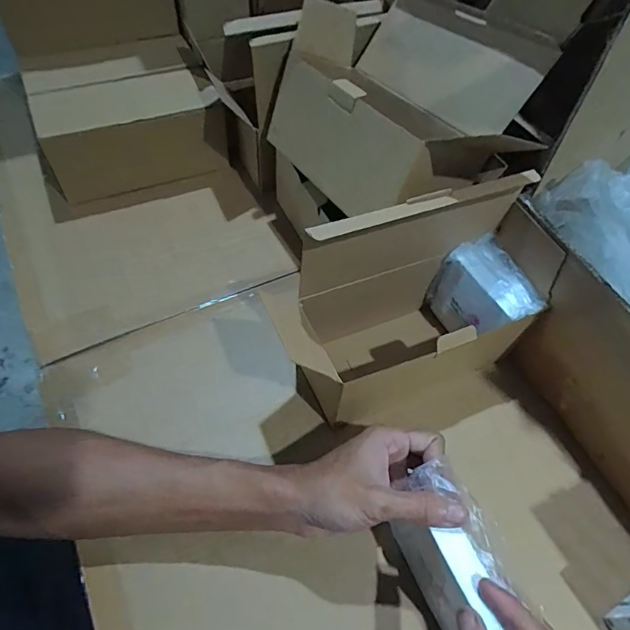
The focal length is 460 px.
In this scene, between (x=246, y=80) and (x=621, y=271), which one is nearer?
(x=621, y=271)

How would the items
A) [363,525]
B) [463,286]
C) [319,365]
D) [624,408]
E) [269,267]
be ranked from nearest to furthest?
[363,525]
[319,365]
[624,408]
[463,286]
[269,267]

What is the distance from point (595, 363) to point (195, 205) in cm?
48.1

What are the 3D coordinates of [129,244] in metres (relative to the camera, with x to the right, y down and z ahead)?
(-0.219, -0.083, 0.538)

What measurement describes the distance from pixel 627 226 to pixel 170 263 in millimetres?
446

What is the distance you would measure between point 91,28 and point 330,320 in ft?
2.10

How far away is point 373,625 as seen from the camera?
351 millimetres

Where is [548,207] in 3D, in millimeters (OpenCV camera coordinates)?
(207, -95, 404)

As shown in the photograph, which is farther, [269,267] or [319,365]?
[269,267]

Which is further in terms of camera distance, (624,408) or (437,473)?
(624,408)

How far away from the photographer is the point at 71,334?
0.47 metres

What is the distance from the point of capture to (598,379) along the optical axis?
1.325 feet

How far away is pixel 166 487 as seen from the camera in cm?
34.0

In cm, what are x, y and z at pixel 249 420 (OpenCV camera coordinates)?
(-6.4, 10.2, 44.1)

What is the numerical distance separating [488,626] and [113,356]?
391mm

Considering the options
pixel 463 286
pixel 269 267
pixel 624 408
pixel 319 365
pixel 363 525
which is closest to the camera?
pixel 363 525

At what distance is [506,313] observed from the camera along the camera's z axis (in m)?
0.42

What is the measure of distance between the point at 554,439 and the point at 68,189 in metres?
0.62

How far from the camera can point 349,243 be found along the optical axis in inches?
14.45

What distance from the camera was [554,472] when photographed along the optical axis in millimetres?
431

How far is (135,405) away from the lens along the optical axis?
43.5 cm

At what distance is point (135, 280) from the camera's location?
512 mm

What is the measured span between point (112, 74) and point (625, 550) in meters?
0.75
